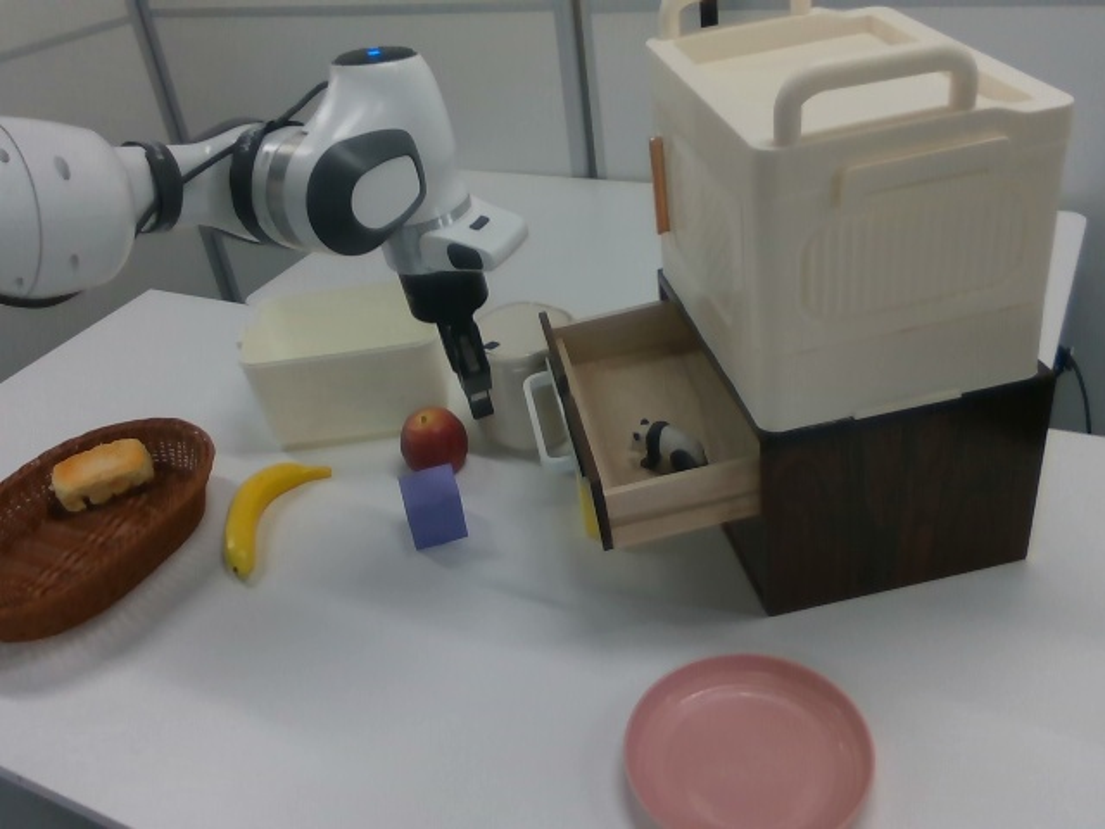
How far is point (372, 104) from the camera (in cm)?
80.2
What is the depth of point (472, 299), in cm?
93.5
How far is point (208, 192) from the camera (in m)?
0.823
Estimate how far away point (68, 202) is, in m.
0.601
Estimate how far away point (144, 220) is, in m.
0.774
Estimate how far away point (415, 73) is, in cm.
82.0
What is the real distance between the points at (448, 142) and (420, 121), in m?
0.036
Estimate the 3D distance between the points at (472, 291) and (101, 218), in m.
0.368
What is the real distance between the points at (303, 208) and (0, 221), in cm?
23.7
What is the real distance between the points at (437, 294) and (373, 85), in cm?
19.1
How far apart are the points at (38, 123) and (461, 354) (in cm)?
42.4
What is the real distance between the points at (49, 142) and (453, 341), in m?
0.406
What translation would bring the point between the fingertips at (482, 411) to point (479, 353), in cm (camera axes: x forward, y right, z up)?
-5.0, 0.0, 5.5
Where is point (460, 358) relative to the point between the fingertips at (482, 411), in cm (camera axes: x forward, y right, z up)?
-7.1, -1.6, 4.9
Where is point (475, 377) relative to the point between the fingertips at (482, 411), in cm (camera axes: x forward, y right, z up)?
-8.7, 0.0, 3.1
